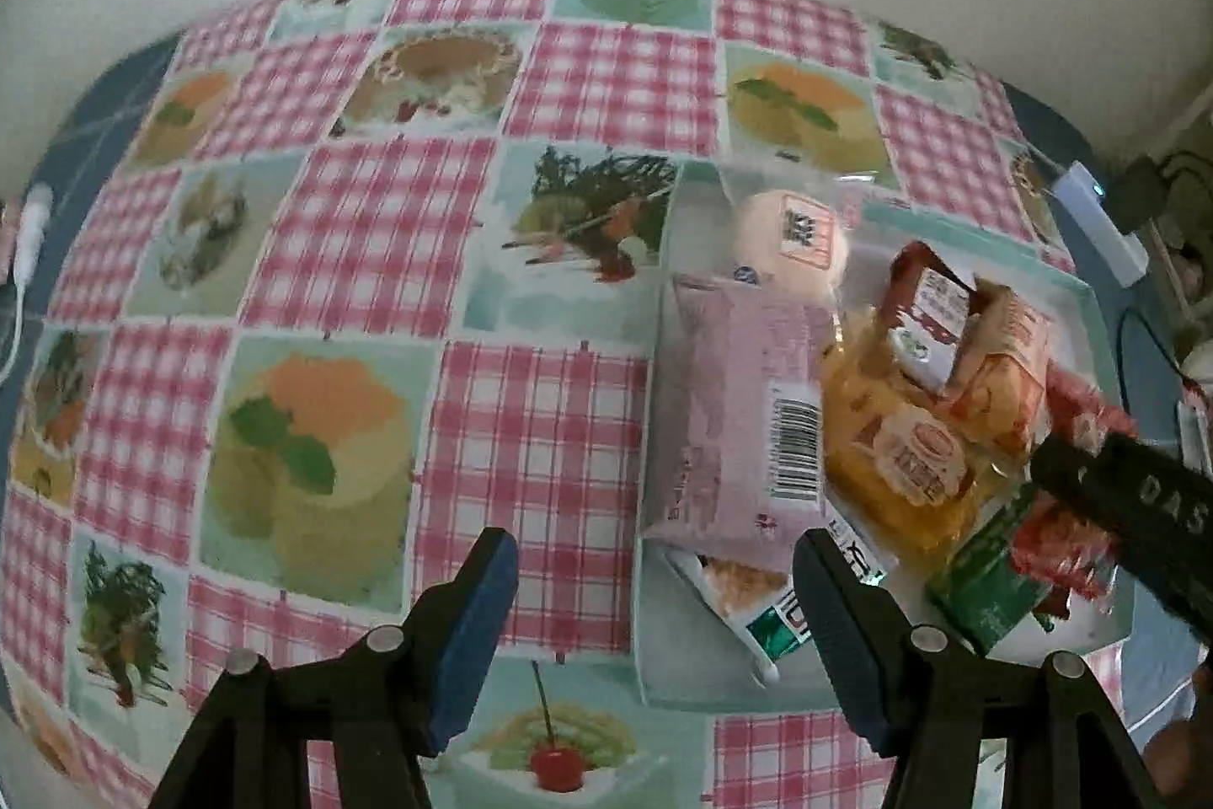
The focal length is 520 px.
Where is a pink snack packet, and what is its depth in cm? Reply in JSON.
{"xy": [740, 493], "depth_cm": 15.4}
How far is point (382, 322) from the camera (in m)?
0.211
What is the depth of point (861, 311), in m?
0.205
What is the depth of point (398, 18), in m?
0.270
